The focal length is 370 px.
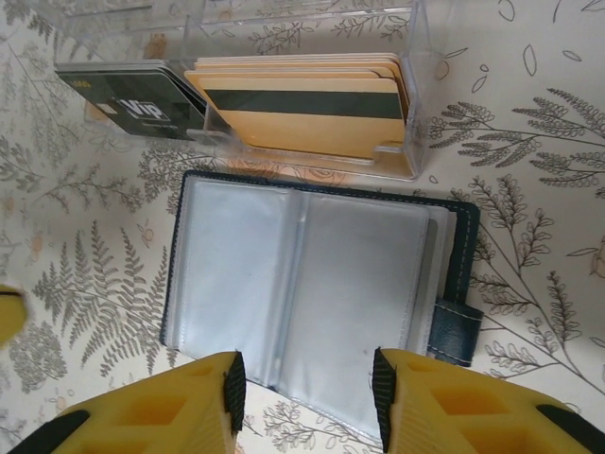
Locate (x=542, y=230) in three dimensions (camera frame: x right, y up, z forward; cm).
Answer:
(9.0, -0.1, 13.9)

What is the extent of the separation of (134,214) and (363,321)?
168mm

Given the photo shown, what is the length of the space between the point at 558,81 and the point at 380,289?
0.106 m

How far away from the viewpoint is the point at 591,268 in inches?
5.17

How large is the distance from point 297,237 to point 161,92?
97 mm

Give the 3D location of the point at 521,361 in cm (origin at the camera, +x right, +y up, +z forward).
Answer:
(8.2, -5.1, 13.8)

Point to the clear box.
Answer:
(417,95)

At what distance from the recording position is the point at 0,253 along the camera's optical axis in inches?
12.29

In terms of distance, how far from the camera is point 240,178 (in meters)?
0.196

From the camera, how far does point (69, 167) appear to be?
0.911ft

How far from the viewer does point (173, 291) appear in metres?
0.204

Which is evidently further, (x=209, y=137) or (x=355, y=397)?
(x=209, y=137)

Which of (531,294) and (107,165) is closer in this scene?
(531,294)

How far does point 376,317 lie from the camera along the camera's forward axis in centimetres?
15.3

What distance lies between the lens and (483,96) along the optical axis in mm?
152

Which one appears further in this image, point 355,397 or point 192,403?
point 355,397

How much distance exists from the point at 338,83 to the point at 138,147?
6.72 inches

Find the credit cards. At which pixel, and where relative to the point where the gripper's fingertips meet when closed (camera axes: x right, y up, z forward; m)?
(302, 127), offset (-0.002, 0.077, 0.062)

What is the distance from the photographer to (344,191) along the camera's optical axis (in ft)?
0.578
